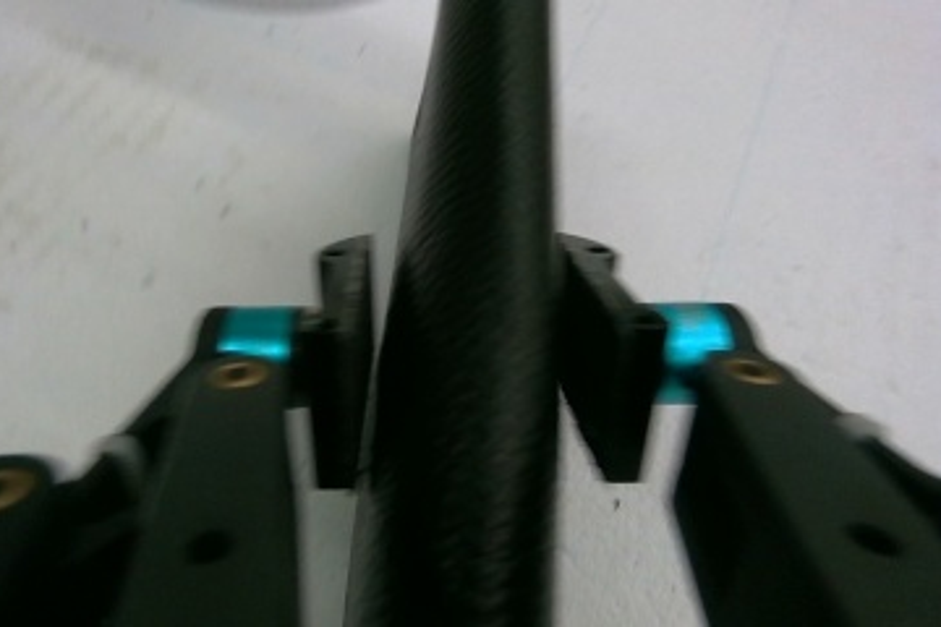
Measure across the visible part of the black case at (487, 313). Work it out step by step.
Actual span ~ 2.7 cm
Edges: (390, 311), (555, 315)
Span in pixels = sqrt((555 - 390)**2 + (315 - 311)**2) = 165 px
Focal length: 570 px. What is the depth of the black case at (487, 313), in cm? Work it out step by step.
Depth = focal length * actual span / span in pixels = 570 * 2.7 / 165 = 9.3 cm
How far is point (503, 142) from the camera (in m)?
0.101
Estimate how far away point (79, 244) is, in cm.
17.7
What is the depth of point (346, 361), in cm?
8.5
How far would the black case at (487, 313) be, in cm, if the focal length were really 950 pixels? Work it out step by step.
Depth = focal length * actual span / span in pixels = 950 * 2.7 / 165 = 15.5 cm
